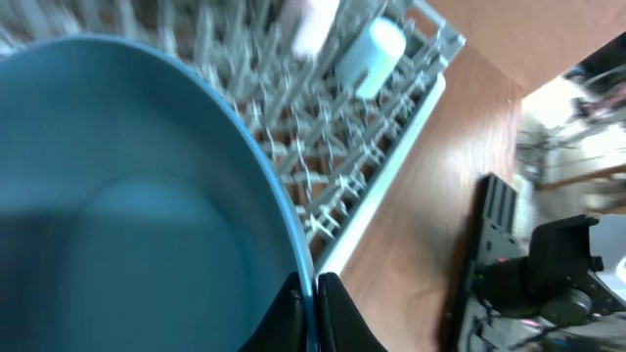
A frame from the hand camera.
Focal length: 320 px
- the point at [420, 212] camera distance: 445 mm.
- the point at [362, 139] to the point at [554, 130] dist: 2598 mm.
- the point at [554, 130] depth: 2352 mm.
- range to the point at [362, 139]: 427 mm.
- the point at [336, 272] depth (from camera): 328 mm.
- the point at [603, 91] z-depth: 2311 mm.
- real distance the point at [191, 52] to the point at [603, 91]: 3004 mm.
